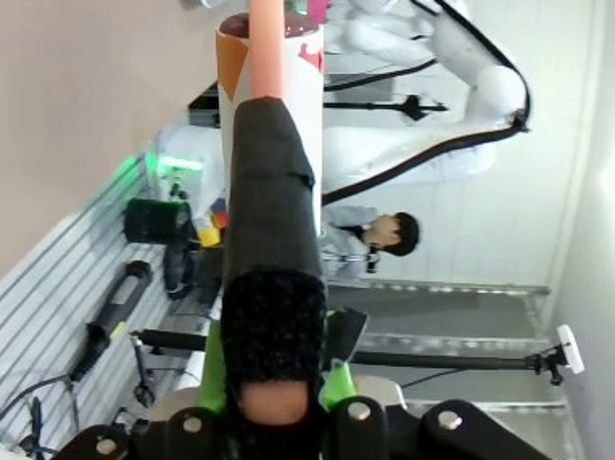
Q: i need the depth for the point at (551, 118)
(in cm) Answer in JSON.
A: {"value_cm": 403}
Q: Depth-wise, which is further back, the point at (253, 373) or the point at (509, 203)? Answer in JSON.
A: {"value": "point at (509, 203)"}
Q: Looking at this photo, is the point at (527, 248) or the point at (211, 459) farther from where the picture was taken? Answer in JSON.
A: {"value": "point at (527, 248)"}
Q: Need the closer of the point at (356, 401) and the point at (429, 291) to the camera. Answer in JSON.
A: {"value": "point at (356, 401)"}
Q: How far does the point at (509, 203) sit from the point at (356, 401), in cm? Answer in JSON.
A: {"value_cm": 454}
Q: how far away is the point at (527, 248) from the point at (211, 459)
(in cm) Answer in JSON.
A: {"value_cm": 473}
